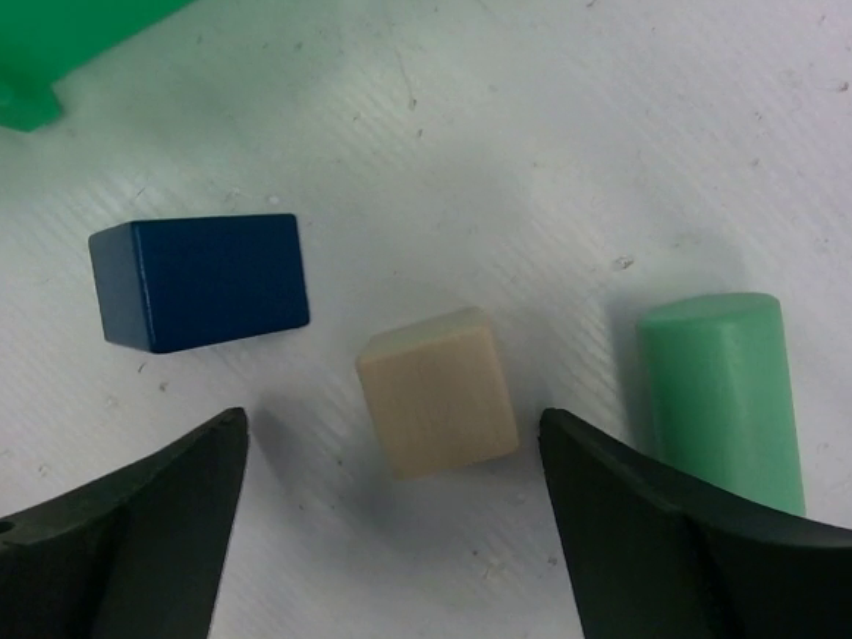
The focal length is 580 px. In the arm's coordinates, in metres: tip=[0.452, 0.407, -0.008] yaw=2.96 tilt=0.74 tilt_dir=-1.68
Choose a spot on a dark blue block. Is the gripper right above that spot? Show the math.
Dark blue block: pixel (201, 282)
Spot straight below the gripper: (399, 406)
Error right in the image ≈ -0.047 m
Error up in the image ≈ 0.032 m
Image right, in the arm's axes = (cos(yaw), sin(yaw)) = (cos(2.96), sin(2.96)) = (-0.984, 0.181)
Image up, in the arm's axes = (-sin(yaw), cos(yaw)) = (-0.181, -0.984)
Move = error right × image right + error up × image up = -0.047 × (-0.984, 0.181) + 0.032 × (-0.181, -0.984) = (0.040, -0.040) m
Target = tip + move = (0.452, 0.407) + (0.040, -0.040) = (0.492, 0.367) m
Length of the move = √(0.040² + (-0.040)²) = 0.057 m
Lined up (within 0.02 m)? 0.057 ≥ 0.02, so no
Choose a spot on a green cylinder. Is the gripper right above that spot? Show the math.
Green cylinder: pixel (722, 396)
Spot straight below the gripper: (399, 406)
Error right in the image ≈ 0.069 m
Error up in the image ≈ 0.010 m
Image right, in the arm's axes = (cos(yaw), sin(yaw)) = (cos(2.96), sin(2.96)) = (-0.984, 0.181)
Image up, in the arm's axes = (-sin(yaw), cos(yaw)) = (-0.181, -0.984)
Move = error right × image right + error up × image up = 0.069 × (-0.984, 0.181) + 0.010 × (-0.181, -0.984) = (-0.070, 0.003) m
Target = tip + move = (0.452, 0.407) + (-0.070, 0.003) = (0.382, 0.410) m
Length of the move = √((-0.070)² + 0.003²) = 0.070 m
Lined up (within 0.02 m)? 0.070 ≥ 0.02, so no
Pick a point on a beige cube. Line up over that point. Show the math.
Beige cube: pixel (440, 393)
Spot straight below the gripper: (399, 406)
Error right in the image ≈ 0.011 m
Error up in the image ≈ 0.009 m
Image right, in the arm's axes = (cos(yaw), sin(yaw)) = (cos(2.96), sin(2.96)) = (-0.984, 0.181)
Image up, in the arm's axes = (-sin(yaw), cos(yaw)) = (-0.181, -0.984)
Move = error right × image right + error up × image up = 0.011 × (-0.984, 0.181) + 0.009 × (-0.181, -0.984) = (-0.012, -0.007) m
Target = tip + move = (0.452, 0.407) + (-0.012, -0.007) = (0.440, 0.400) m
Length of the move = √((-0.012)² + (-0.007)²) = 0.014 m
Lined up already (within 0.02 m)? 0.014 < 0.02, so yes
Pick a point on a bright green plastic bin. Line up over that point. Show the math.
Bright green plastic bin: pixel (13, 35)
Spot straight below the gripper: (399, 406)
Error right in the image ≈ -0.084 m
Error up in the image ≈ 0.085 m
Image right, in the arm's axes = (cos(yaw), sin(yaw)) = (cos(2.96), sin(2.96)) = (-0.984, 0.181)
Image up, in the arm's axes = (-sin(yaw), cos(yaw)) = (-0.181, -0.984)
Move = error right × image right + error up × image up = -0.084 × (-0.984, 0.181) + 0.085 × (-0.181, -0.984) = (0.067, -0.099) m
Target = tip + move = (0.452, 0.407) + (0.067, -0.099) = (0.519, 0.308) m
Length of the move = √(0.067² + (-0.099)²) = 0.120 m
Lined up already (within 0.02 m)? 0.120 ≥ 0.02, so no
